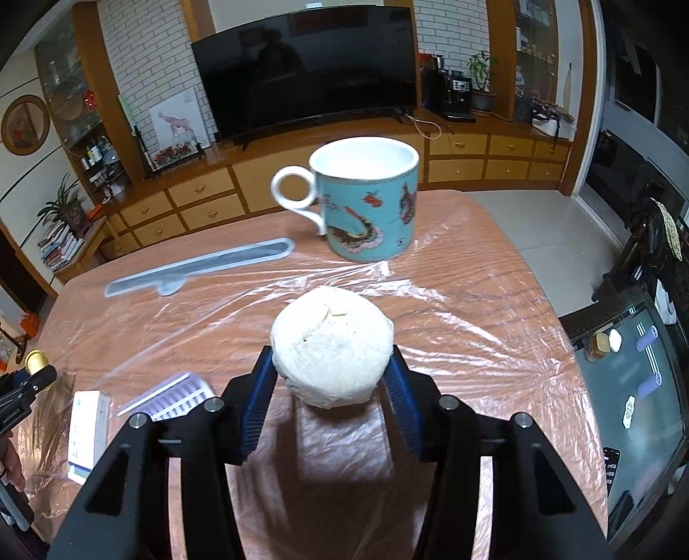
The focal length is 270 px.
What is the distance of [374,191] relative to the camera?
0.168 m

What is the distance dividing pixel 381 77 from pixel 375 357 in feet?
5.503

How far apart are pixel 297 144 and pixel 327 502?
1.517 m

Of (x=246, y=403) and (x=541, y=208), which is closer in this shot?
(x=246, y=403)

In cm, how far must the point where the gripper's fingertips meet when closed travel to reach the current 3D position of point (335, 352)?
2.9

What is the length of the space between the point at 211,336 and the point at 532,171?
229.2 centimetres

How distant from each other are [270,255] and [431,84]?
179.5 cm

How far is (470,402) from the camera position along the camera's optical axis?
0.138m

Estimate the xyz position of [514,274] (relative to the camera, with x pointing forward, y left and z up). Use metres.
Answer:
(0.192, -0.160, 0.015)

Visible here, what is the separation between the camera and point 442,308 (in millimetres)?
184

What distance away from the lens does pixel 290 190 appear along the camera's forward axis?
1.515 metres

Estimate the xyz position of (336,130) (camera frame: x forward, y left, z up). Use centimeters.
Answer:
(134.4, -2.9, 93.5)

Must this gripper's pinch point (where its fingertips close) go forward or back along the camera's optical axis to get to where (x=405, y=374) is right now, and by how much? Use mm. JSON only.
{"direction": "back", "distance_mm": 38}

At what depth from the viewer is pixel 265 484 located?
0.409ft

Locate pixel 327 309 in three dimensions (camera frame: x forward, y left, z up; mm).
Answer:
(112, 2, -8)

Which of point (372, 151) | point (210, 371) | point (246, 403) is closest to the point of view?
point (246, 403)

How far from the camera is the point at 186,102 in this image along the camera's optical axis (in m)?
1.323

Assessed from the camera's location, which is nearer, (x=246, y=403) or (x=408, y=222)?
(x=246, y=403)

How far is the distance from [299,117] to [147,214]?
1.195m

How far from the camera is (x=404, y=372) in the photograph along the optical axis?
93mm

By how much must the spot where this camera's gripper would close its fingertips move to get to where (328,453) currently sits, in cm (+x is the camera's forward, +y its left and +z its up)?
(0.5, 0.3, -5.8)

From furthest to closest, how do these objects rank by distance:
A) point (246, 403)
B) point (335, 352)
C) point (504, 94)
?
point (504, 94)
point (335, 352)
point (246, 403)

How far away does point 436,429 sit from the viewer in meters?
0.066

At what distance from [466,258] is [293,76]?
152.9 cm

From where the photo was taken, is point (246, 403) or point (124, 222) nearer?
point (246, 403)

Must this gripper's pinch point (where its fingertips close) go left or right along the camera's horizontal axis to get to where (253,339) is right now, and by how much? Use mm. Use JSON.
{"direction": "left", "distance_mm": 60}

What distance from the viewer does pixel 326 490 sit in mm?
120
